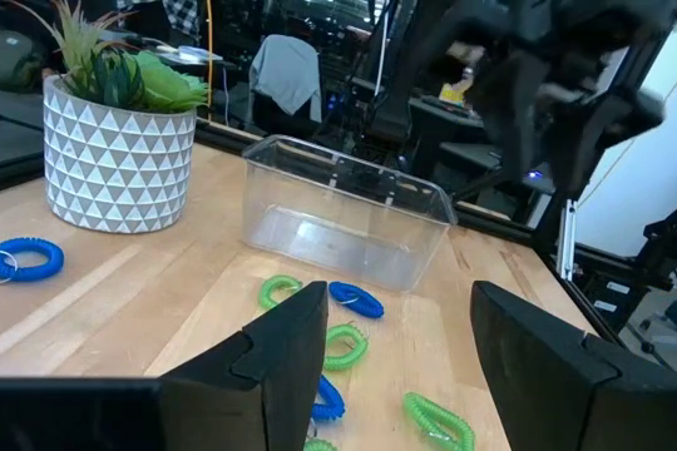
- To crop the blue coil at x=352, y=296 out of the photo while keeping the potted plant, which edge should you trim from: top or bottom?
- bottom
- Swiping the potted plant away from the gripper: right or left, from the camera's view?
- left
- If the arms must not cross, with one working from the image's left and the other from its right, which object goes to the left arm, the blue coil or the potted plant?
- the potted plant
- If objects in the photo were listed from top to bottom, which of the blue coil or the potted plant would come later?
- the blue coil
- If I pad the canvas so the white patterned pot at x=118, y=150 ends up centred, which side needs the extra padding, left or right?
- left
